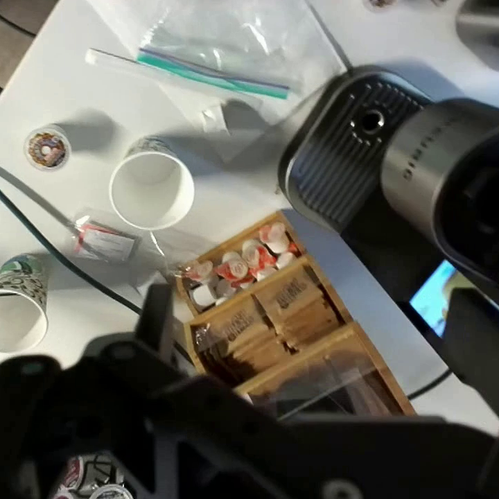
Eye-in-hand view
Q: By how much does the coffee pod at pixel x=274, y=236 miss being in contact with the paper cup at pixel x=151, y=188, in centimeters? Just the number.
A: 14
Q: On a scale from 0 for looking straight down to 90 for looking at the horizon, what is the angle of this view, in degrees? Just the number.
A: 30
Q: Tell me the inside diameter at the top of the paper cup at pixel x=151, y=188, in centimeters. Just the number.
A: 8
